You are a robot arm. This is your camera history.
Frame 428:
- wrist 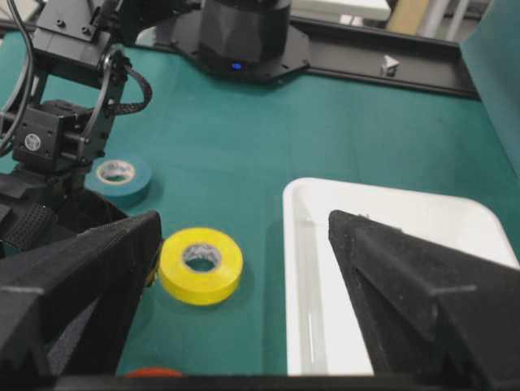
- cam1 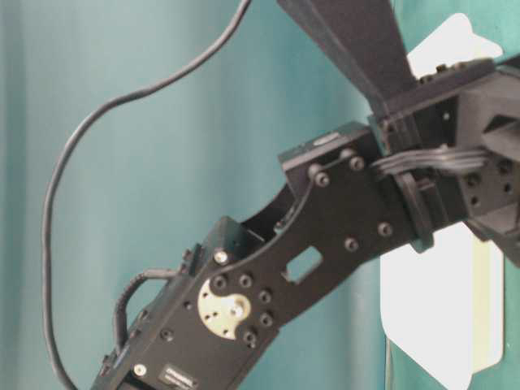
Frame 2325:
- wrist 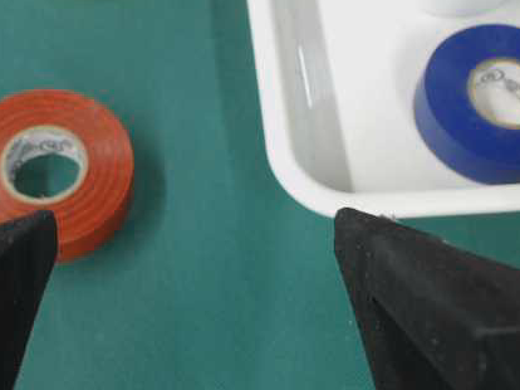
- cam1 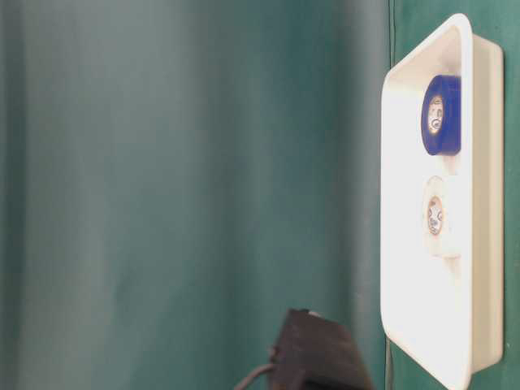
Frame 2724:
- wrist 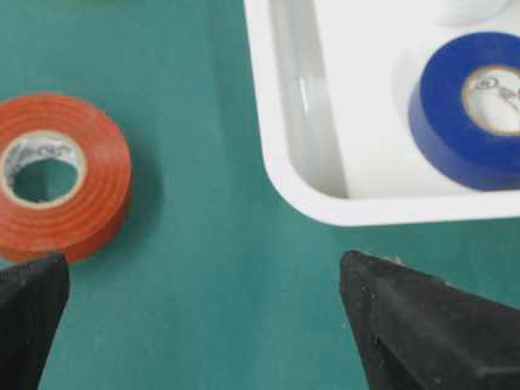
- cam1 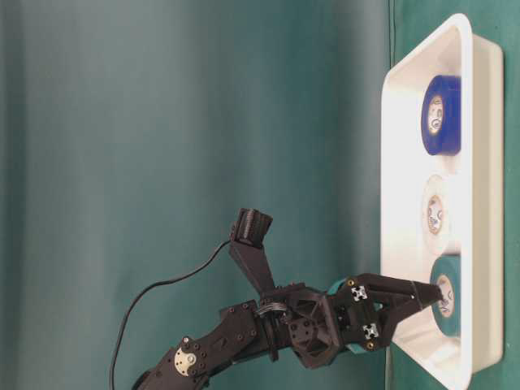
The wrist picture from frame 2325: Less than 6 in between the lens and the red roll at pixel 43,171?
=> nope
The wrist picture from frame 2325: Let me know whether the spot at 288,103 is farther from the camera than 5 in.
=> yep
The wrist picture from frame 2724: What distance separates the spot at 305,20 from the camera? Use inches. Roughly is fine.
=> That's 15 in.
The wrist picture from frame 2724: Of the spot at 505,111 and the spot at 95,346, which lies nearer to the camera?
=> The spot at 95,346 sits closer.
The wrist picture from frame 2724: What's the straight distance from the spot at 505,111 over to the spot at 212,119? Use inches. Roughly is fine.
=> It's about 5 in.
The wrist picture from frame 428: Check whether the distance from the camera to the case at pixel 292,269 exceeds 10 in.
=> yep
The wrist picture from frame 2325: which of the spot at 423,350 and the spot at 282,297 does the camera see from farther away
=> The spot at 282,297, I'd say.
